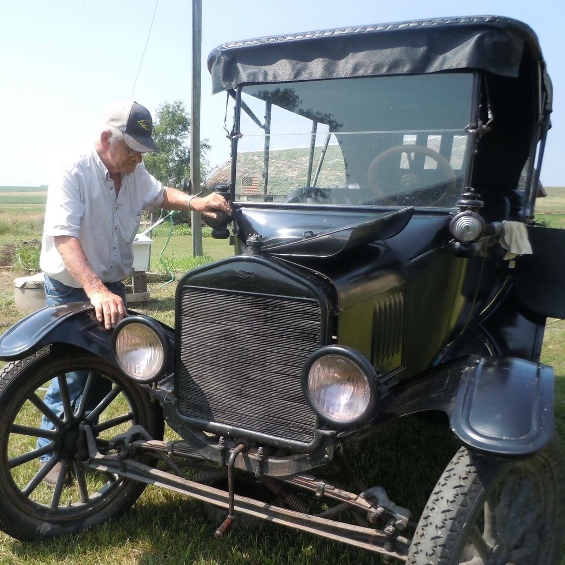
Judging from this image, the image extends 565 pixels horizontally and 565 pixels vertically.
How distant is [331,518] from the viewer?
7.37 feet

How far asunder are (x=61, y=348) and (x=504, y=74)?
236 cm

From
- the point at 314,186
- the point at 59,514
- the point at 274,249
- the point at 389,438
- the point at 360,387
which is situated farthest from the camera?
the point at 389,438

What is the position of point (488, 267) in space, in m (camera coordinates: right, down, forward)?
(1.19, -0.09, 3.12)

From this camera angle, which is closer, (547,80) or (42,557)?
(42,557)

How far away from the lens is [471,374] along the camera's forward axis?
1.93 meters

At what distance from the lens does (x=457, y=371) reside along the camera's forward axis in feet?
6.68

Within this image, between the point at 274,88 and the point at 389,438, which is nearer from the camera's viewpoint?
the point at 274,88

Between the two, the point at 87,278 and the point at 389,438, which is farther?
the point at 389,438

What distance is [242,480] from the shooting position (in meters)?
2.37

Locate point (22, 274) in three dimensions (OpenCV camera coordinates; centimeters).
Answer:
(-430, -14, 891)

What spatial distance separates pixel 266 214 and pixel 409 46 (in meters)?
1.06

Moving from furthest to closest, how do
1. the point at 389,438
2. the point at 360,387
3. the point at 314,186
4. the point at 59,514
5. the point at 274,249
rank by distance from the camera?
the point at 389,438
the point at 314,186
the point at 59,514
the point at 274,249
the point at 360,387

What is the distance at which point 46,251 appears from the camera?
2.94m

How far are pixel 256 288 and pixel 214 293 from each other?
207mm

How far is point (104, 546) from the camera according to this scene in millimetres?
2428

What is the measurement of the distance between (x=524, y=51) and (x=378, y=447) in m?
2.41

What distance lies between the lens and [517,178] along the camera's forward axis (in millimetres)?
3613

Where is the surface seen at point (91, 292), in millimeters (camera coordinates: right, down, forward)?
(-875, 47, 2461)

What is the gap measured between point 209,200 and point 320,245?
121 centimetres

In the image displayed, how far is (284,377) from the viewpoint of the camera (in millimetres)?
2006

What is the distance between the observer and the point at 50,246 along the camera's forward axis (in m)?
2.93

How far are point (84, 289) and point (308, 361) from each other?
1.53 meters
